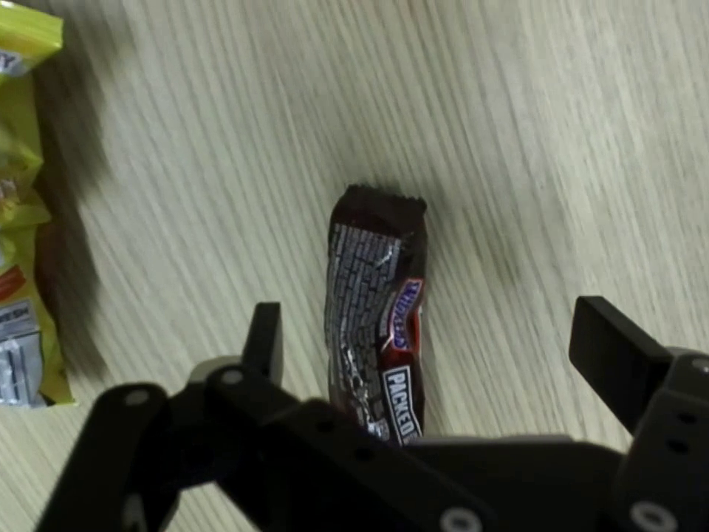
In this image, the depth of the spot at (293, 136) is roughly 183 millimeters.
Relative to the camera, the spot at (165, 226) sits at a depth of 196 millimeters.
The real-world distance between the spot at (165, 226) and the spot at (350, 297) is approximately 76 millimeters.
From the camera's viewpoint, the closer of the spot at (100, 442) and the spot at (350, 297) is the spot at (100, 442).
